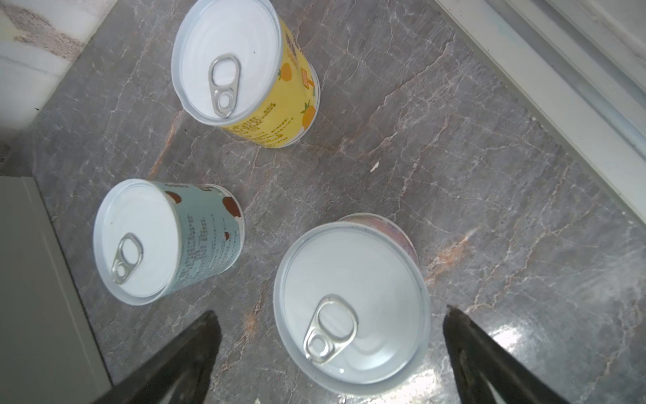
Give me the range from the camera to the surface at [405, 205]. In cm, please. A rough figure will do. Leave out the unit. 16
The surface at [267, 106] — depth, in cm? A rough figure will do. Leave out the unit. 13
From this vantage point, how far off is the surface at [222, 109], in cm? A rough figure will do. Leave out the unit. 13
Of the two, the surface at [113, 354] and the surface at [511, 32], which one is farther back? surface at [113, 354]
Say which is nearer to the lens: the surface at [379, 152] or the surface at [335, 275]. surface at [335, 275]
So how far is the surface at [405, 205] from the surface at [267, 106], in cm? A rough figure will do. Leave out the unit. 11
